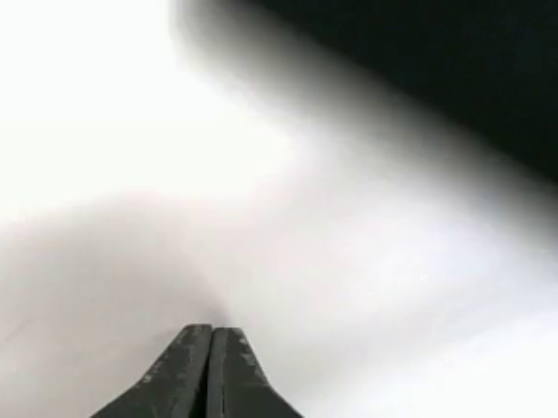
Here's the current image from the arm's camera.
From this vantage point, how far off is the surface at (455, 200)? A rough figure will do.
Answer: approx. 16 centimetres
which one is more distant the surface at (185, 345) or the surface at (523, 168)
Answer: the surface at (523, 168)
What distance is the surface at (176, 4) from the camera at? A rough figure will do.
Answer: approx. 16 centimetres
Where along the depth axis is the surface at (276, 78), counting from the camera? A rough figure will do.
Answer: approx. 16 centimetres
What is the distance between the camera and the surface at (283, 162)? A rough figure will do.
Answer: approx. 16 centimetres
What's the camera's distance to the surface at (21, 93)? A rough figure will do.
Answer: approx. 17 centimetres
